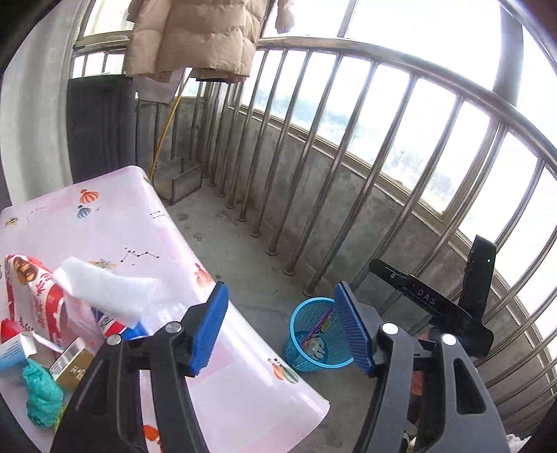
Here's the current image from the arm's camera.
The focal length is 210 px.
Please determine how far apart the spot at pixel (245, 328) and the spot at pixel (336, 270) are. Measure in cm. No need to be exact.
73
Where in the image can you see the pink table?
(146, 237)
Could you check if the spot at pixel (152, 106) is closer to the camera than 250 cm? Answer yes or no.
Yes
Is there a white tissue in this image? Answer yes or no.
Yes
